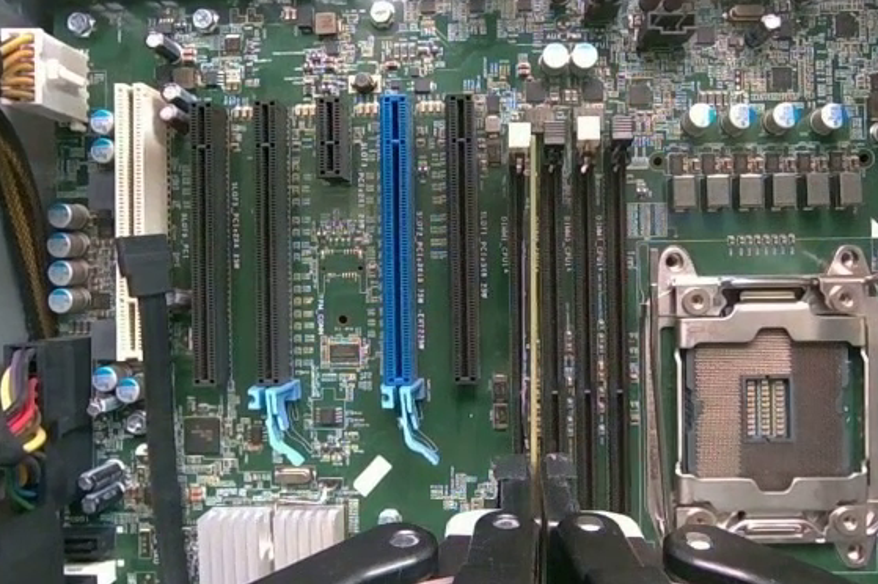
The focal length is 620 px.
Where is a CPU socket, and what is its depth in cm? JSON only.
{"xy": [770, 361], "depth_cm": 19.6}
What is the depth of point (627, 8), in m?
0.200
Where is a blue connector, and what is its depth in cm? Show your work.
Location: (401, 385)
Endpoints: (384, 96), (411, 448)
Apparent size = sqrt((411 - 384)^2 + (448 - 96)^2) = 353 px
Physical size ≈ 10.9 cm
Depth = focal length * physical size / apparent size = 620 * 10.9 / 353 = 19.1 cm
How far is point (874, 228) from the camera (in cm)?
19.8
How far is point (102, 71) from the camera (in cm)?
20.4
